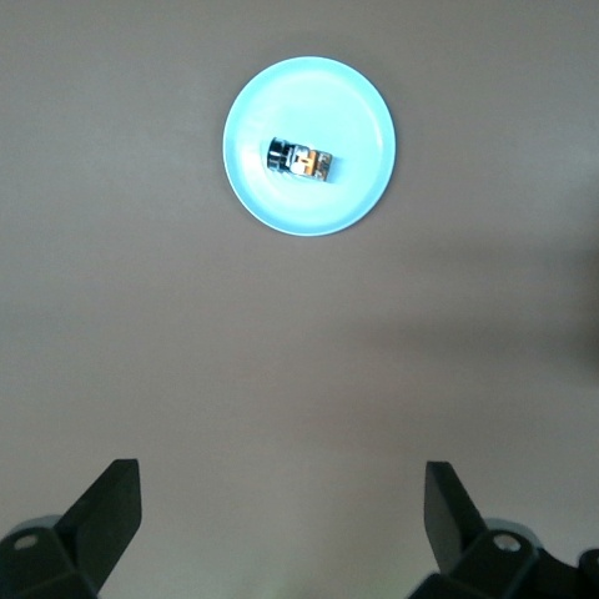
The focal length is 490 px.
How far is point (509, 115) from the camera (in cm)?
51.6
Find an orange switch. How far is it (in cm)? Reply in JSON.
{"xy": [300, 157], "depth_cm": 50.5}
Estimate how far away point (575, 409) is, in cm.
58.3
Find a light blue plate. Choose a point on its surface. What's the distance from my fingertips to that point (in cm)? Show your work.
Where the fingertips would meet: pixel (283, 487), depth ≈ 16.4 cm
Light blue plate: pixel (322, 206), depth ≈ 54.5 cm
Ahead = object depth - fingertip depth = 54.5 - 16.4 = 38.1 cm
Right of the fingertips ≈ 2.1 cm
Down from the fingertips ≈ -17.3 cm
Straight-line distance = sqrt(ahead^2 + right^2 + down^2) = sqrt(38.1^2 + 2.1^2 + (-17.3)^2) = 41.9 cm
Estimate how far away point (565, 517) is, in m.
0.615
